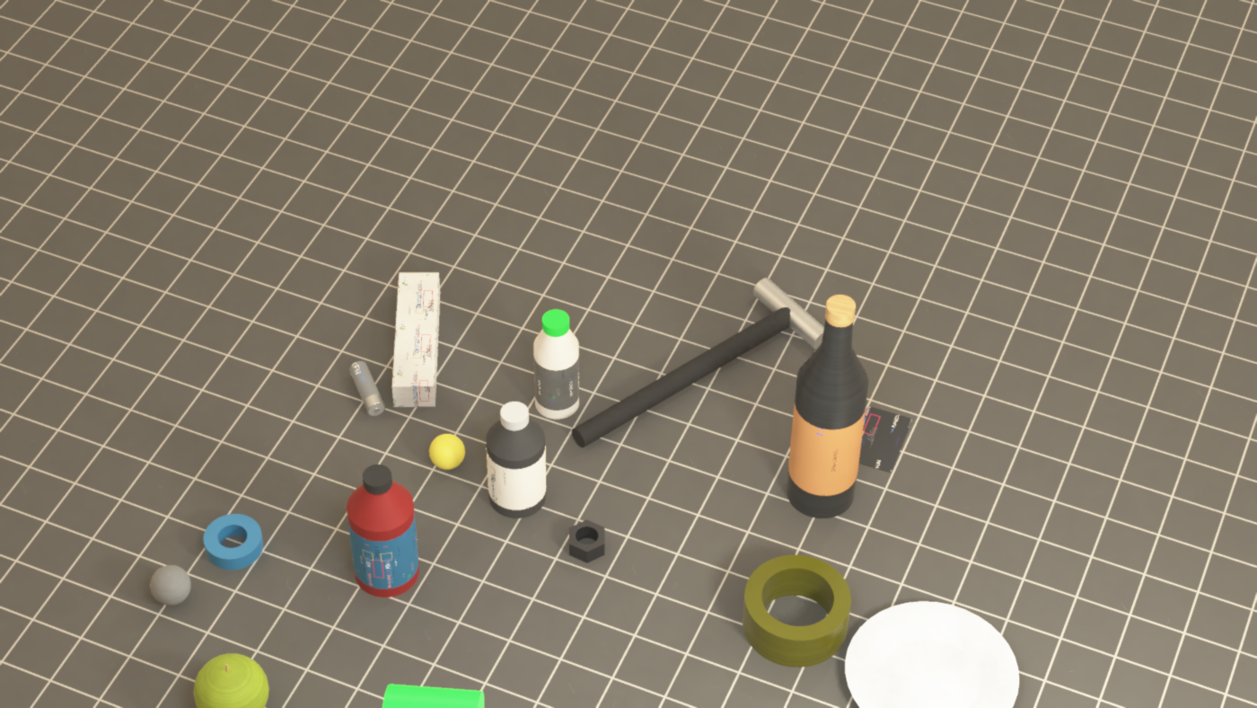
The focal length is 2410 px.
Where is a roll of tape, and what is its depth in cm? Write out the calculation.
Location: (792, 638)
Endpoints: (791, 667), (801, 555)
Apparent size = sqrt((801 - 791)^2 + (667 - 555)^2) = 112 px
Physical size: about 12.2 cm
Distance = focal length * physical size / apparent size = 2410 * 12.2 / 112 = 262.5 cm
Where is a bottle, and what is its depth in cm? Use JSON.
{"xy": [556, 367], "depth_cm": 268.7}
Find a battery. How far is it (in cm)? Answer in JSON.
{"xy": [367, 388], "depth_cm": 275.2}
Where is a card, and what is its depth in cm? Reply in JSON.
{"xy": [883, 438], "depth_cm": 273.6}
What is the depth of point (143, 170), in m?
3.02
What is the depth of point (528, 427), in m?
2.58
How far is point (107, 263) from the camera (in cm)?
291.2
